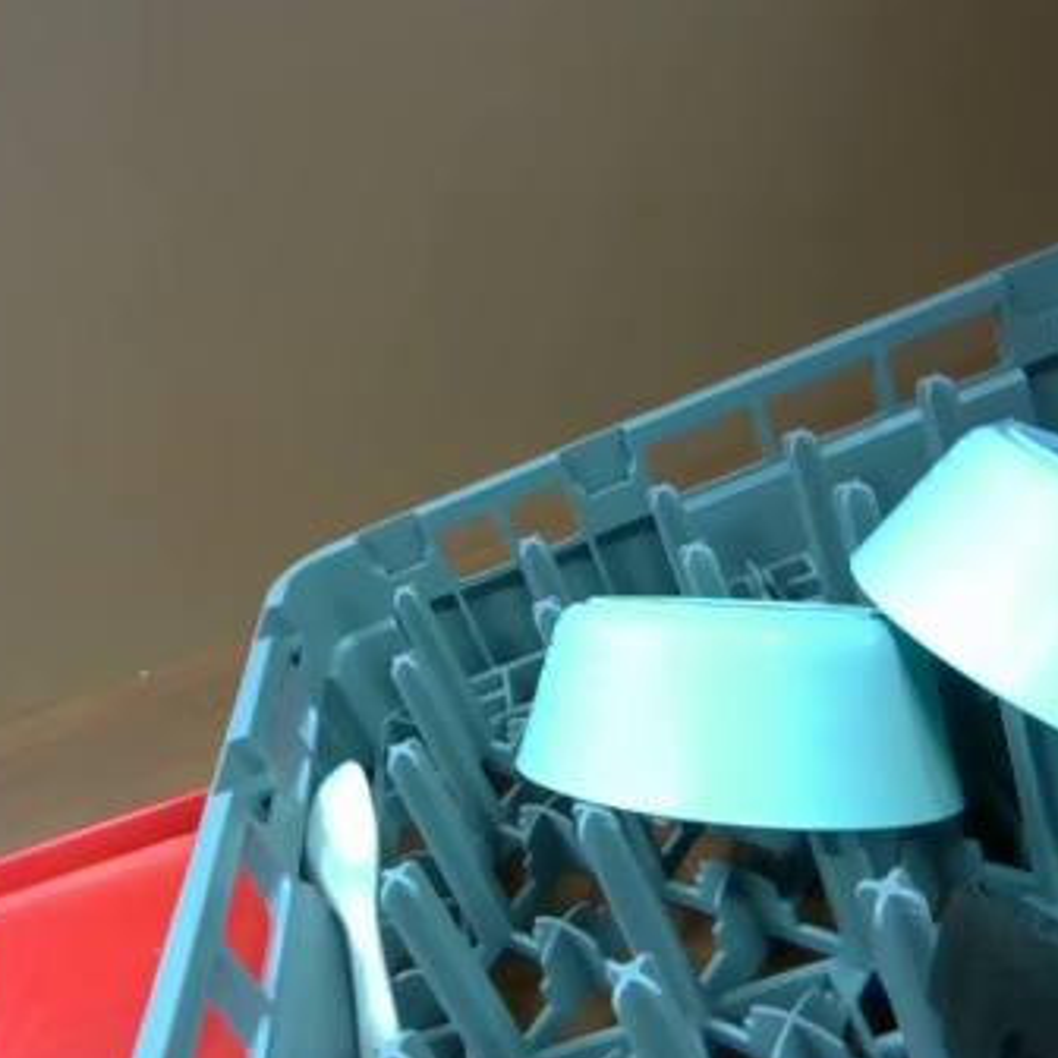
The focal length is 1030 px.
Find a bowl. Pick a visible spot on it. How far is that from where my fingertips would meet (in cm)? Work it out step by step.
Where the fingertips would meet: at (448, 928), depth ≈ 9.5 cm
Bowl: at (728, 713), depth ≈ 24.0 cm
Ahead = object depth − fingertip depth = 24.0 − 9.5 = 14.5 cm
Right of the fingertips ≈ 6.6 cm
Down from the fingertips ≈ 0.3 cm
Straight-line distance = √(ahead² + right² + down²) = √(14.5² + 6.6² + 0.3²) = 15.9 cm
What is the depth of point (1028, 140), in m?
0.521
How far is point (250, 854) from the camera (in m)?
0.305
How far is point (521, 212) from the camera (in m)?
0.545
